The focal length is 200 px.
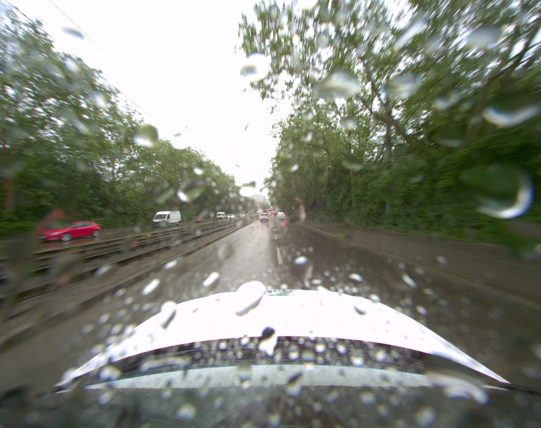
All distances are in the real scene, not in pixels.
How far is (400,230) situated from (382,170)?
461cm

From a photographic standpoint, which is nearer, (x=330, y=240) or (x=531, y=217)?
(x=531, y=217)

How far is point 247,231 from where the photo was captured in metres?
18.2

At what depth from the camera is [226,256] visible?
24.0 ft

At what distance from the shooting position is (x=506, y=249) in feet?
21.4

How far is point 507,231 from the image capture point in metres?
6.95

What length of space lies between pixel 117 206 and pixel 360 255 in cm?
3305

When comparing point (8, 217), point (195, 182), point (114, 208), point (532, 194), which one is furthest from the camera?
point (195, 182)

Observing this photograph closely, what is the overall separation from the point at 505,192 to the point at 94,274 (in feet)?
42.4

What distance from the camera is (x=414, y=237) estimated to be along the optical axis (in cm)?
984

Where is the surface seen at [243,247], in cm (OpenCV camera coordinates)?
(-141, 156, 916)

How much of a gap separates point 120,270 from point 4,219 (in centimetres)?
2084

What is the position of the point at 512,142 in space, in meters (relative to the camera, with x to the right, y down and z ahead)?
(8.86, -2.57, 7.54)

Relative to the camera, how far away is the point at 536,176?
6.76 metres

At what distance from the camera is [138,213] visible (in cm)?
3239

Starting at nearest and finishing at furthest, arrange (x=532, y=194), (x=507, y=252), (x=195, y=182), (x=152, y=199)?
(x=507, y=252) → (x=532, y=194) → (x=152, y=199) → (x=195, y=182)

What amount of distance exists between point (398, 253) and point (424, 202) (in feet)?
20.4

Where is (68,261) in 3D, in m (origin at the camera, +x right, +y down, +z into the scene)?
(-6.69, 1.56, 6.58)

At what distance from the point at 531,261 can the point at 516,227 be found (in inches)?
109

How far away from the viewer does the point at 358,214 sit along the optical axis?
18.7 m

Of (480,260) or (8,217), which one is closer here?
(480,260)

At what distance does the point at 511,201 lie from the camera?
703 cm

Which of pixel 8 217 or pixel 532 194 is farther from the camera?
pixel 8 217
